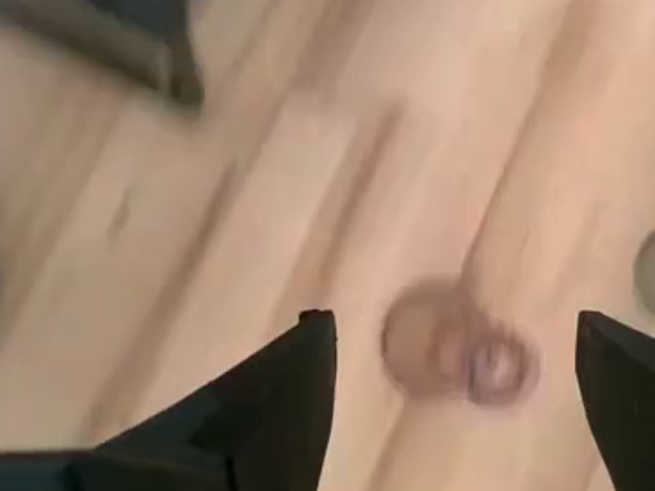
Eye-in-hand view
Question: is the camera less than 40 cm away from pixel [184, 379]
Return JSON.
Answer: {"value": true}

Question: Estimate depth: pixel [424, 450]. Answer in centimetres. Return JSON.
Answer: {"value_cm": 33.8}

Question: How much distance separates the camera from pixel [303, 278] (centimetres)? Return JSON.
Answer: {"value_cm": 32.9}

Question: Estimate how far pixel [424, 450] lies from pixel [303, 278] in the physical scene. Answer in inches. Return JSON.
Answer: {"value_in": 4.9}

